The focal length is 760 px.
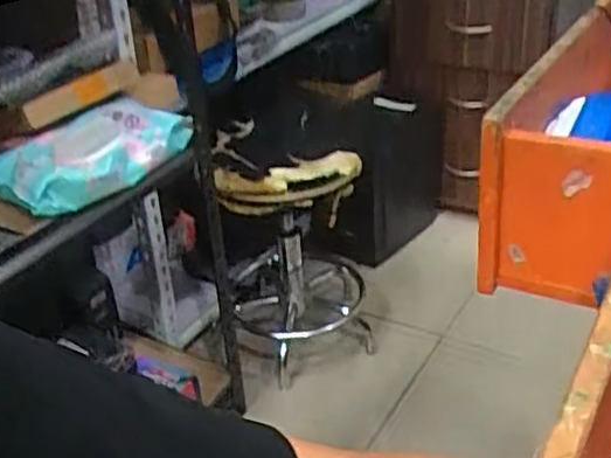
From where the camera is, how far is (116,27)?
1228mm

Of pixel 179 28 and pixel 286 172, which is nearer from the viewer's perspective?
pixel 179 28

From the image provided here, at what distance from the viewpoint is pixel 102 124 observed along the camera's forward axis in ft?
3.481

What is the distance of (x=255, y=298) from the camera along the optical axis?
1722 mm

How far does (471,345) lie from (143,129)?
0.921 m

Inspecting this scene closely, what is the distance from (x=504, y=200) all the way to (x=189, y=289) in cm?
104.1

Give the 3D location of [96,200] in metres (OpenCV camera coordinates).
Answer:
(-0.270, -0.037, 0.979)

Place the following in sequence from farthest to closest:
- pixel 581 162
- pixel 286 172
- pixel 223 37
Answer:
pixel 223 37, pixel 286 172, pixel 581 162

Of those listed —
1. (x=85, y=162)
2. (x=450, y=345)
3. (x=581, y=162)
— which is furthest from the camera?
(x=450, y=345)

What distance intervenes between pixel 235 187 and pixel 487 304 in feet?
1.980

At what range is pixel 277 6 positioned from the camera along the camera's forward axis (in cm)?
163.3

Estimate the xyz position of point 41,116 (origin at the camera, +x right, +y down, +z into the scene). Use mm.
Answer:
(-378, -162, 1083)

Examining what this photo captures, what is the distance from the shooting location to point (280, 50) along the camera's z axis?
1770mm

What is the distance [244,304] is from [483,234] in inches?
34.21

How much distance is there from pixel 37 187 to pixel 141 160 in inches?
6.13

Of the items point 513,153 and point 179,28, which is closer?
point 513,153

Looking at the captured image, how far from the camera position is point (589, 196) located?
0.771m

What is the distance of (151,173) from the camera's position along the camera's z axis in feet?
3.449

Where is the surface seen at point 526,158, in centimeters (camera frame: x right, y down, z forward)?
(21.5, -6.9, 74.7)

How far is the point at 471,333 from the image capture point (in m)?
1.657

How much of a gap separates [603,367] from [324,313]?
4.154ft

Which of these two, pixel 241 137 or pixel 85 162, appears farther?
pixel 241 137

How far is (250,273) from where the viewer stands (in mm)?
1719
